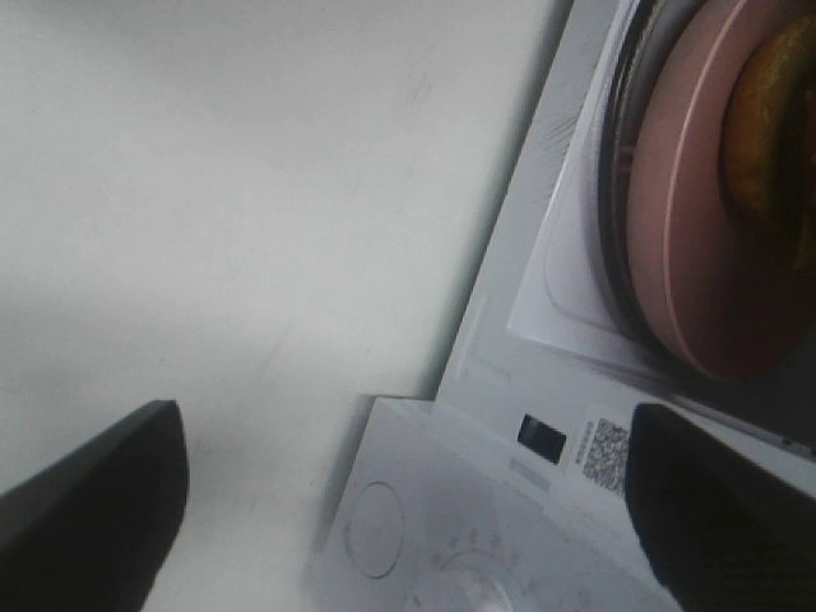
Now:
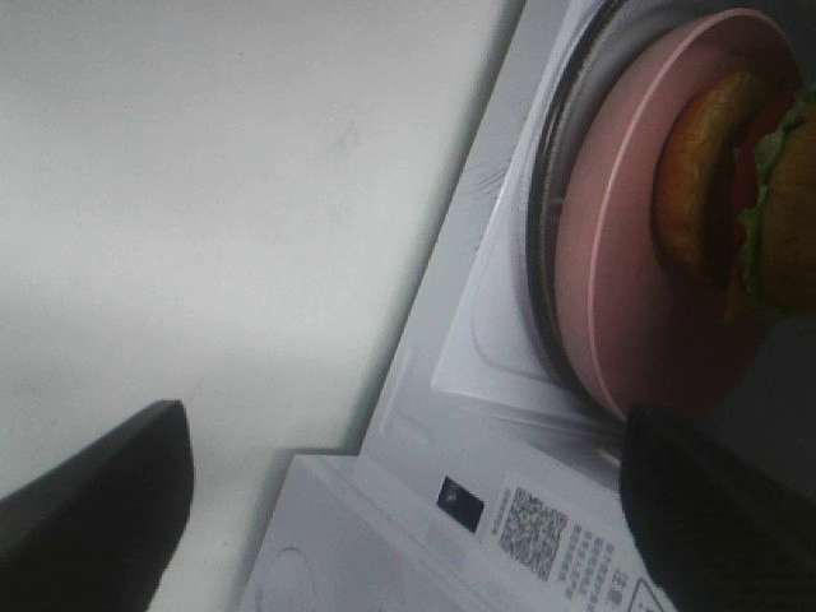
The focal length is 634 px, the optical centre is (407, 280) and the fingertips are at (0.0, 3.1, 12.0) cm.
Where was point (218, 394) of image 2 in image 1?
[303, 344]
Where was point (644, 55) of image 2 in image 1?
[712, 1]
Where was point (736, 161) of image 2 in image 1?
[807, 104]
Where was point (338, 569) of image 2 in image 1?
[426, 499]
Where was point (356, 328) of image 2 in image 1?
[430, 277]
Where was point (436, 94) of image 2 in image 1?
[505, 45]
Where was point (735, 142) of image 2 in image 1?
[805, 84]
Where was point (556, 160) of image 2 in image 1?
[628, 106]
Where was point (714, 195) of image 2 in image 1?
[785, 140]
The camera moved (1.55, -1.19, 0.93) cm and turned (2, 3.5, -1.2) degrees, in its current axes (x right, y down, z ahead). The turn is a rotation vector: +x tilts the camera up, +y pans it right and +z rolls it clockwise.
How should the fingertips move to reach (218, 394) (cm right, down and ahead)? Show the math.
Match in image 1: (303, 344)
Lens distortion: small
Corrected for the turn = (303, 344) rotated by (-2, -3.5, 1.2) degrees = (261, 365)
Disparity in x = 261 - 218 = 43 px
Pixels from centre = 261 - 407 = -146 px
Depth = (focal length · move right - pixels from centre · move ahead) / disparity = (634 · 1.55 - (-146) · 0.93) / 43 = (982.7 - (-135.78)) / 43 = 1118.48 / 43 = 26.0 cm
Right of the camera = (x - centre x) · depth / focal length = (218 - 407) · 26.0 / 634 = -7.8 cm
Down from the camera = (y - centre y) · depth / focal length = (394 - 280) · 26.0 / 634 = 4.7 cm
From the fingertips = (right, down, depth) - fingertips = (-7.8, 4.7, 26.0) - (0.0, 3.1, 12.0) = (-7.8, 1.6, 14.0) cm
Between the fingers? no
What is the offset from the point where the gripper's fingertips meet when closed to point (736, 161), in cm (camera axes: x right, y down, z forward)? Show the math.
Match in image 1: (807, 104)
Lens distortion: small
Corrected for the turn = (807, 104) rotated by (-2, -3.5, 1.2) degrees = (755, 141)
Disparity in y = 141 - 161 = -20 px
Pixels from centre = 141 - 280 = -139 px
Depth = (focal length · move down - pixels from centre · move ahead) / disparity = (634 · (-1.19) - (-139) · 0.93) / (-20) = (-754.46 - (-129.27)) / (-20) = -625.19 / (-20) = 31.3 cm
Right of the camera ≈ 16.1 cm
Down from the camera ≈ -5.8 cm
From the fingertips = (right, down, depth) - fingertips = (16.1, -5.8, 31.3) - (0.0, 3.1, 12.0) = (16.1, -8.9, 19.3) cm
Between the fingers? no
